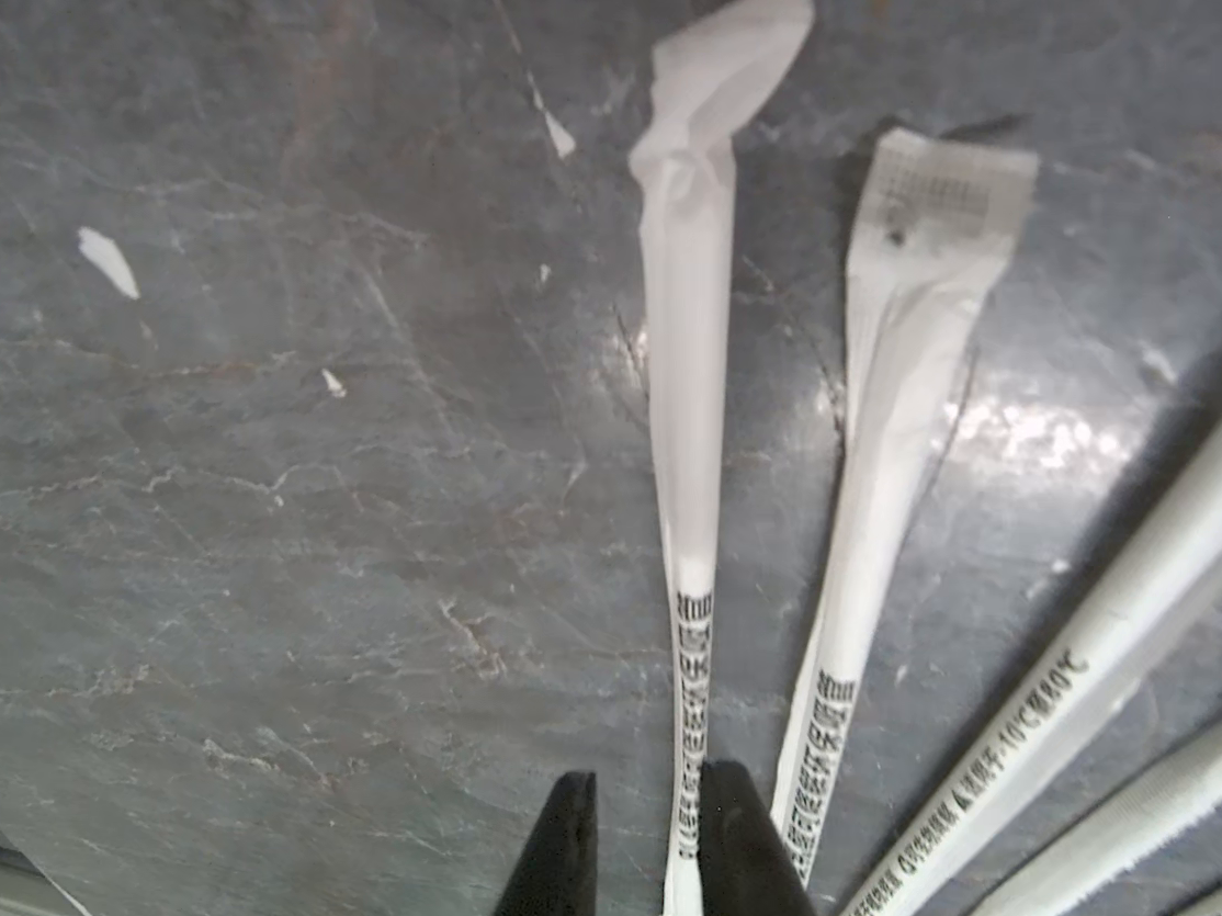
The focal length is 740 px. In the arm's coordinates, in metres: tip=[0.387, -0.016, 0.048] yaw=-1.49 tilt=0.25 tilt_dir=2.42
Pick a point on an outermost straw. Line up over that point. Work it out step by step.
Outermost straw: at (690, 477)
Going straight down, the gripper lands at: (681, 624)
Error right in the image ≈ 0.000 m
Error up in the image ≈ 0.029 m
Image right, in the arm's axes = (cos(yaw), sin(yaw)) = (cos(-1.49), sin(-1.49)) = (0.081, -0.997)
Image up, in the arm's axes = (-sin(yaw), cos(yaw)) = (0.997, 0.081)
Move = error right · image right + error up · image up = 0.000 · (0.081, -0.997) + 0.029 · (0.997, 0.081) = (0.029, 0.002) m
Goal = tip + move = (0.387, -0.016) + (0.029, 0.002) = (0.416, -0.014) m
Distance to move = √(0.029² + 0.002²) = 0.029 m
Lined up before moving (within 0.02 m)? 0.029 ≥ 0.02, so no
